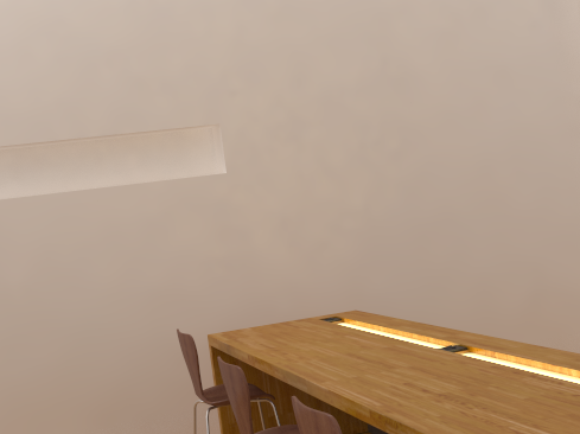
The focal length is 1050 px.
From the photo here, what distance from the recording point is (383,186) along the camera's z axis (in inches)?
228

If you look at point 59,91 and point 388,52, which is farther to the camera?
point 388,52

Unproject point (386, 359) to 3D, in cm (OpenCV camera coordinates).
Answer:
(33, 49, 356)

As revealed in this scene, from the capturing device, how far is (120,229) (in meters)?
5.42

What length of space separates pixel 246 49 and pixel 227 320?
144 cm

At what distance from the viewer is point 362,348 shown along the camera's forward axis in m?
3.92

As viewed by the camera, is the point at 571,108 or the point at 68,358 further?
the point at 571,108

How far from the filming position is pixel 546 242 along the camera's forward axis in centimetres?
606

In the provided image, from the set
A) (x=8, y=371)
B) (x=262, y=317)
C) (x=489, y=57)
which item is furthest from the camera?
(x=489, y=57)

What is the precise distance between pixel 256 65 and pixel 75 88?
947 millimetres

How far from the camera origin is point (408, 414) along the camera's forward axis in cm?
265

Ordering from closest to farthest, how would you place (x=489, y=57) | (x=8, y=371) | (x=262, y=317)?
(x=8, y=371)
(x=262, y=317)
(x=489, y=57)

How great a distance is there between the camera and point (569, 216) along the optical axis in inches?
240

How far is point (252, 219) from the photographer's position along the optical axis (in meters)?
5.60

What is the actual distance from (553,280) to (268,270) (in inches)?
67.4

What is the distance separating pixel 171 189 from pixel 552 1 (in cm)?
248

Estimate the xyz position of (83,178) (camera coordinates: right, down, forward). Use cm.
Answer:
(-108, -20, 559)

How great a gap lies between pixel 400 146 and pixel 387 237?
0.51m

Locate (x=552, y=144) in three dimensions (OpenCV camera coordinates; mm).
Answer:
(1528, -426, 6077)

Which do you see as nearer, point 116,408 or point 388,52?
point 116,408

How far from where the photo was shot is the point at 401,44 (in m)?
5.84

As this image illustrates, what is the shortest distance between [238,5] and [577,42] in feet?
6.64

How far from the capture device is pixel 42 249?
17.4ft
